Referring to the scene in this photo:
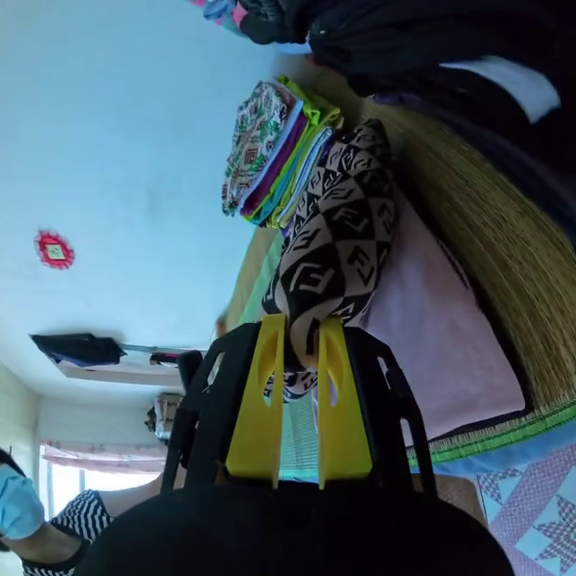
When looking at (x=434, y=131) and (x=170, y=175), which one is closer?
(x=434, y=131)

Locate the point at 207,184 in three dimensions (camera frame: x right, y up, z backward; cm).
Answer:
(-40.9, 53.4, -121.1)

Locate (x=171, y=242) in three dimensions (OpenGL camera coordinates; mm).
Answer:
(-713, 289, -1449)

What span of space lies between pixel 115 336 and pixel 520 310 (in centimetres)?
278.4

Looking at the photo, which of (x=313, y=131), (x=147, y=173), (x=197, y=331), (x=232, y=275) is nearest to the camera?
(x=313, y=131)

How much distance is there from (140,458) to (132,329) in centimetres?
303.6

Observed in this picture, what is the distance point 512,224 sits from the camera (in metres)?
0.21

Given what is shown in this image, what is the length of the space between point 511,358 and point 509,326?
3.5 centimetres

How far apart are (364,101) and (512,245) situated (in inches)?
20.93

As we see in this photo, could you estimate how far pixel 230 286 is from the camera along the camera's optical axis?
1841 mm

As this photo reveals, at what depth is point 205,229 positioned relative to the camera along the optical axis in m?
1.42

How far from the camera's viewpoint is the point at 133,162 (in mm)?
1029

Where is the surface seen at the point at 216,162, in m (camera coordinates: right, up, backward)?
(-0.345, 0.613, -1.127)

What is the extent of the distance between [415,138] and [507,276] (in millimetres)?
297

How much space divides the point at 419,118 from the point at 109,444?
5363mm

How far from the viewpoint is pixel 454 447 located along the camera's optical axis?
216mm

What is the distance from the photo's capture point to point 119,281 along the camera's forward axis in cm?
160.0

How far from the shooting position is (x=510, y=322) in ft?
0.67

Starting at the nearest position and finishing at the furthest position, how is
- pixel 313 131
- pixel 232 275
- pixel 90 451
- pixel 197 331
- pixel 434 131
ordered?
pixel 434 131
pixel 313 131
pixel 232 275
pixel 197 331
pixel 90 451

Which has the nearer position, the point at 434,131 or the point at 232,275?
the point at 434,131

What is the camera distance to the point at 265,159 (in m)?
0.60

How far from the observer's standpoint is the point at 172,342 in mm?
2350

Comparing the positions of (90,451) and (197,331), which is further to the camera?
(90,451)
